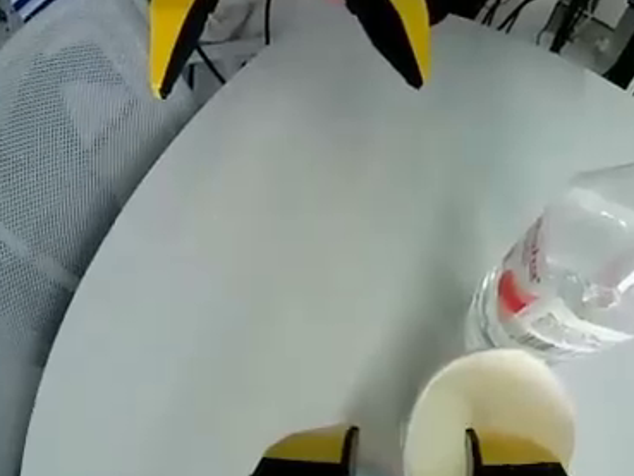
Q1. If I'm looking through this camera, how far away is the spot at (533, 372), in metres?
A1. 0.109

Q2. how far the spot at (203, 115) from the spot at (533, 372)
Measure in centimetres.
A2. 30.5

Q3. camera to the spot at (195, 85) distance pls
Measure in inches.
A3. 13.5

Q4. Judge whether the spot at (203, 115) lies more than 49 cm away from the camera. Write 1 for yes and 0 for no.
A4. 0

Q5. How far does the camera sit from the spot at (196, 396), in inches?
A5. 7.6

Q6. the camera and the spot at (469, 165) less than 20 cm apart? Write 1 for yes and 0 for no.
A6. 0

